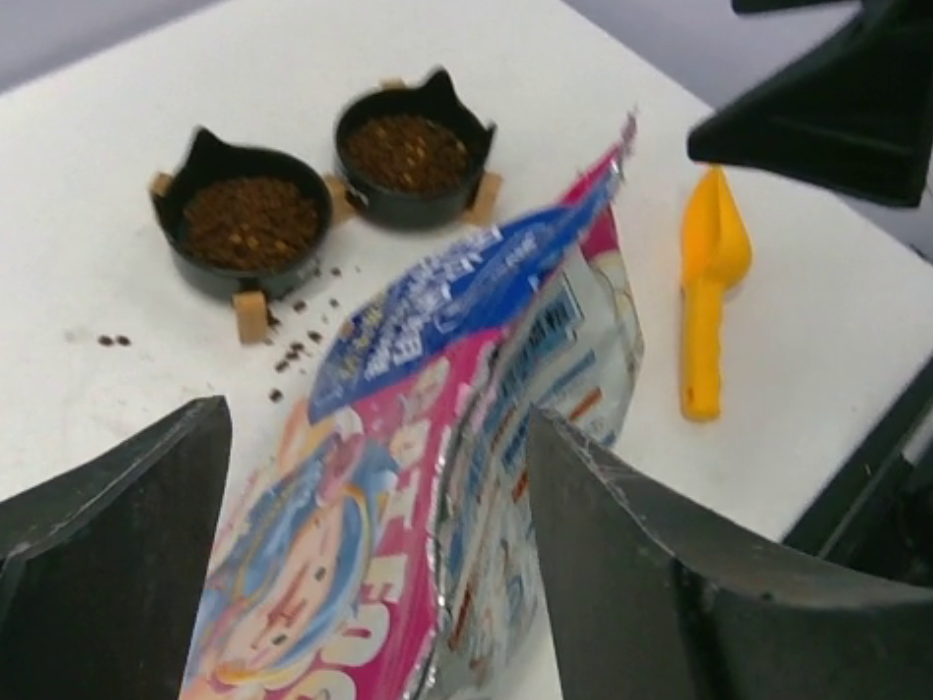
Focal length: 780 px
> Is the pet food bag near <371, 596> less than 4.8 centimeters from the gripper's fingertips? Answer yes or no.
no
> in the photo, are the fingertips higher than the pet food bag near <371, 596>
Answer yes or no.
yes
